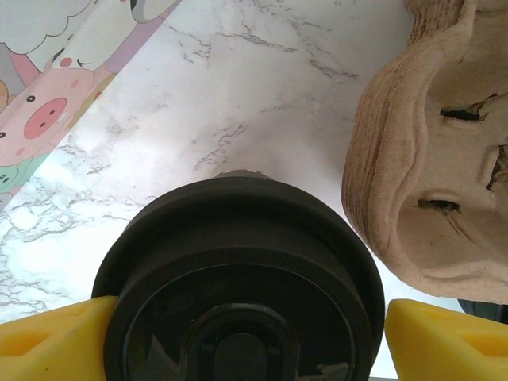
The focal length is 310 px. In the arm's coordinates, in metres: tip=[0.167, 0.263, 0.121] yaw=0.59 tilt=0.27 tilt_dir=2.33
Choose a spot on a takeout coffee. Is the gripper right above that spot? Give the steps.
Takeout coffee: pixel (242, 271)
Spot straight below the gripper: (255, 311)
Gap right in the picture ≈ -0.002 m
Gap up in the picture ≈ 0.021 m
Picture right, in the arm's axes = (cos(yaw), sin(yaw)) = (cos(0.59), sin(0.59)) = (0.831, 0.556)
Picture up, in the arm's axes = (-sin(yaw), cos(yaw)) = (-0.556, 0.831)
Move = gap right × picture right + gap up × picture up = -0.002 × (0.831, 0.556) + 0.021 × (-0.556, 0.831) = (-0.013, 0.016) m
Goal = tip + move = (0.167, 0.263) + (-0.013, 0.016) = (0.154, 0.279) m
Distance to move = √((-0.013)² + 0.016²) = 0.021 m
Lined up (within 0.02 m)? 0.021 ≥ 0.02, so no
